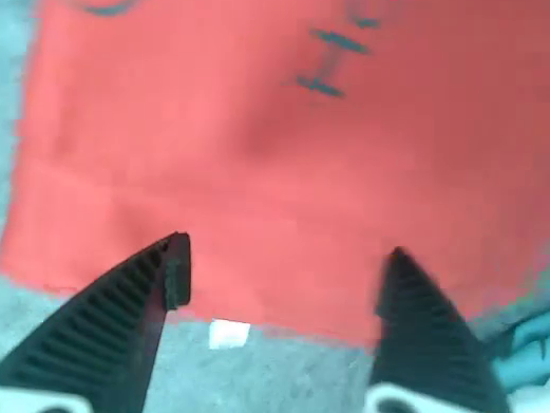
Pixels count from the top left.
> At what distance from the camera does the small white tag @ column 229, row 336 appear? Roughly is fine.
The camera is 0.20 m from the small white tag @ column 229, row 336.
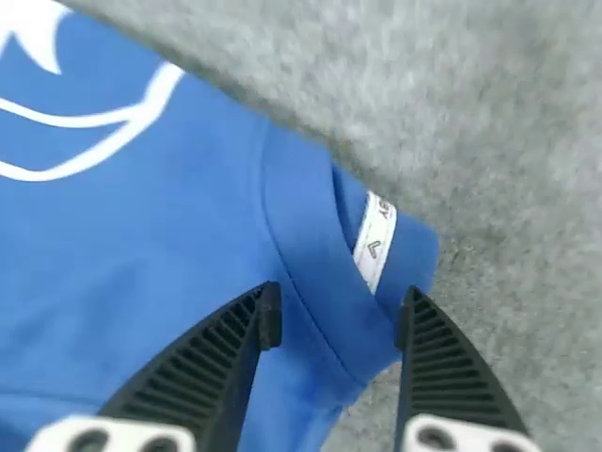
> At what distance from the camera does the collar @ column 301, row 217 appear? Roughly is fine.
The camera is 0.13 m from the collar @ column 301, row 217.
